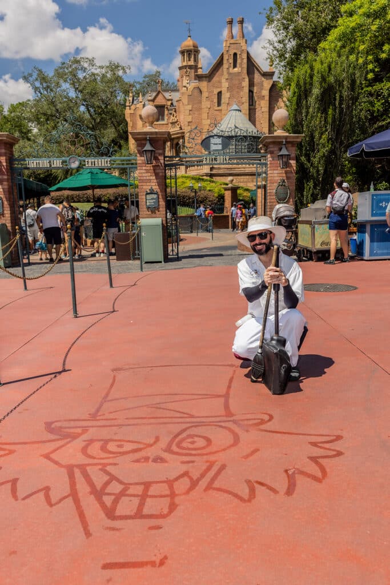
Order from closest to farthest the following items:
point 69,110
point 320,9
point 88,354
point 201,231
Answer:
point 88,354, point 320,9, point 201,231, point 69,110

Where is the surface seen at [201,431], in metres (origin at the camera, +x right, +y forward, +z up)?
(0.05, 3.37, -0.93)

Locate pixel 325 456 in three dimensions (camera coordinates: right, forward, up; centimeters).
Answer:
(77, 299, -97)

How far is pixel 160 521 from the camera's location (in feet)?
7.89

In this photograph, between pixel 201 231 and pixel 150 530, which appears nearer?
pixel 150 530

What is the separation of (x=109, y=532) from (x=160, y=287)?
24.3 feet

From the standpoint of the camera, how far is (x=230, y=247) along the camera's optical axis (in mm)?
19109

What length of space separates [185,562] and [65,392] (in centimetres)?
239

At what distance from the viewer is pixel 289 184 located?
14367 millimetres

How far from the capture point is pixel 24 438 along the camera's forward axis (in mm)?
3383

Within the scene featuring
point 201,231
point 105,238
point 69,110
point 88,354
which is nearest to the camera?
point 88,354

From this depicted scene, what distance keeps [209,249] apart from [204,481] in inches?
613

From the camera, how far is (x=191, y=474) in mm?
2836

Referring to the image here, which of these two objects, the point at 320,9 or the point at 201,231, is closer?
the point at 320,9

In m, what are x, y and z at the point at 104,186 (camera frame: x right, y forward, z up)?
(-3.20, 17.73, 3.73)

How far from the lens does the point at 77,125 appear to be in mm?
16125

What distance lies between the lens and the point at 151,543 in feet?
7.42

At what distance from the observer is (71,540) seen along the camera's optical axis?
90.7 inches

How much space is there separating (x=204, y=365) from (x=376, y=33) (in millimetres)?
20826

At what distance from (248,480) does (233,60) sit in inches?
2498

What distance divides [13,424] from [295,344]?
2267 mm

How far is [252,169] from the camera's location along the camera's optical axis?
50.9 metres

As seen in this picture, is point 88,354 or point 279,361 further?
point 88,354
